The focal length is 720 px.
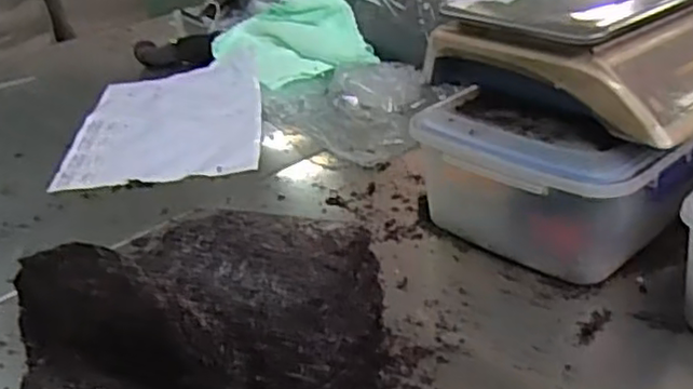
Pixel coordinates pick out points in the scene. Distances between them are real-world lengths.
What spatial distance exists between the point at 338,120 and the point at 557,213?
526mm

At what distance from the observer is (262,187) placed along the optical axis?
110.6 cm

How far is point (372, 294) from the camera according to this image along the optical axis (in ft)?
2.394

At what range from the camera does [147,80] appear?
1513 mm

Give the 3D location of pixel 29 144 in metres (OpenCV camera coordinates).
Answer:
(-0.546, -0.086, 1.277)

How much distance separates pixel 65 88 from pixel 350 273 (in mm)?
1046

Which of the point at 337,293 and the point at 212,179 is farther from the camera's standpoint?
the point at 212,179

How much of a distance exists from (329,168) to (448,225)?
0.899 ft

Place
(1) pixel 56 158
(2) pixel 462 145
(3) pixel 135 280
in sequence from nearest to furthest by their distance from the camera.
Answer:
1. (3) pixel 135 280
2. (2) pixel 462 145
3. (1) pixel 56 158

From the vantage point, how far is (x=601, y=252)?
808 mm

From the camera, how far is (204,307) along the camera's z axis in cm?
66.5

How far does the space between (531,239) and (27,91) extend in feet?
3.641

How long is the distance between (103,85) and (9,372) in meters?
0.848

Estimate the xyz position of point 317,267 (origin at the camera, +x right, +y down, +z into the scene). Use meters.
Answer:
(-0.026, 0.066, 0.656)

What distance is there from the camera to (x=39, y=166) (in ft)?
3.951

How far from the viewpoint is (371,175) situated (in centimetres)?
111.6

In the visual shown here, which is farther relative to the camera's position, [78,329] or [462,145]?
[462,145]

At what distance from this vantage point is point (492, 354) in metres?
0.744

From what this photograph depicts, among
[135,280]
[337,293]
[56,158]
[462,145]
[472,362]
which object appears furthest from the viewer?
[56,158]

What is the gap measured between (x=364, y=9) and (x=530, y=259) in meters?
0.787

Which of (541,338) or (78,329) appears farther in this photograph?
(541,338)

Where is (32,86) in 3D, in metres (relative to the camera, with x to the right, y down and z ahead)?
(-0.644, -0.220, 1.525)

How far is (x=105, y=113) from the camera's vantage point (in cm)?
137.7
